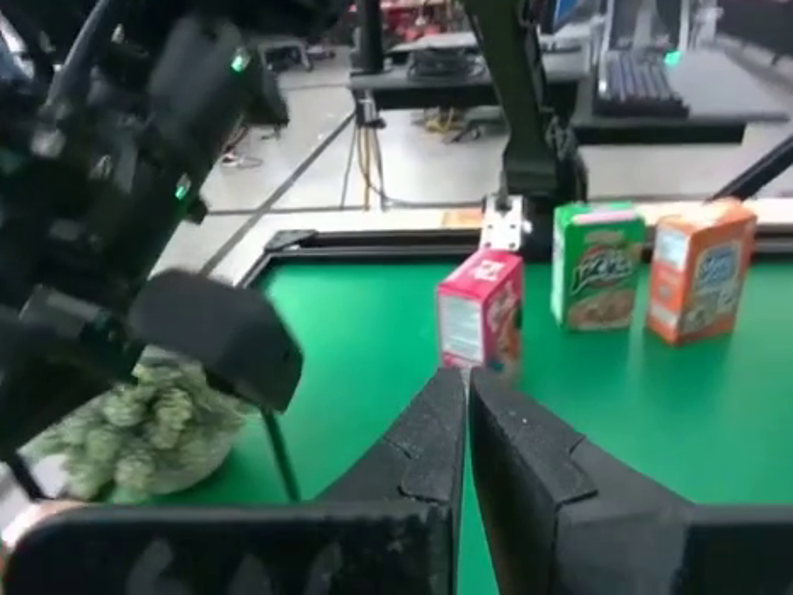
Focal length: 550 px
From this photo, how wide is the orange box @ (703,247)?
Just about 8.2 cm.
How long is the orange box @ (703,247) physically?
Approximately 12.8 cm.
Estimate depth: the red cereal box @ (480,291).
41.1 cm.
